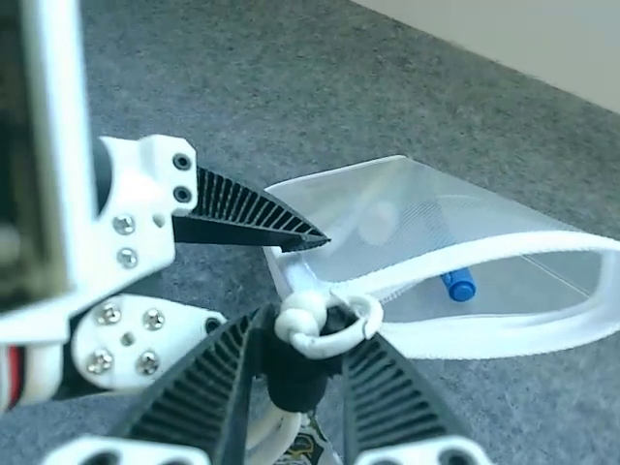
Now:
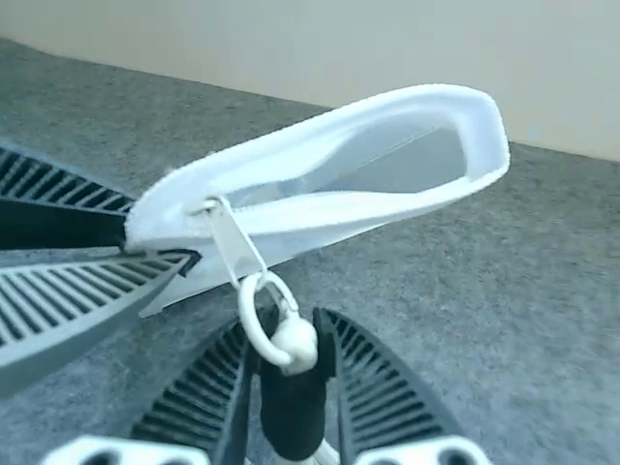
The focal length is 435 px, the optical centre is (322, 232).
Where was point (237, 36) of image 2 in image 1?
out of view
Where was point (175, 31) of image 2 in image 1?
out of view
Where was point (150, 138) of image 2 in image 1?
[293, 56]
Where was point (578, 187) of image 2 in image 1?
out of view
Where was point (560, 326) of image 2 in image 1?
out of view
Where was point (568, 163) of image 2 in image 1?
out of view
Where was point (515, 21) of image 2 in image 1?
out of view
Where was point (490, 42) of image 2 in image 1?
out of view
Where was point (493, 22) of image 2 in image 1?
out of view
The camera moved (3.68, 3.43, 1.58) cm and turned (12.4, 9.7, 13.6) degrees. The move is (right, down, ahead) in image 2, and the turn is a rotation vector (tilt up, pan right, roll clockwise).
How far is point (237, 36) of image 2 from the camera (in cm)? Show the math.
Match in image 1: out of view, so can't triangulate
Depth by eye ~ 49.1 cm
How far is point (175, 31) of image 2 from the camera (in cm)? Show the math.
Match in image 1: out of view, so can't triangulate
Depth by eye ~ 51.6 cm
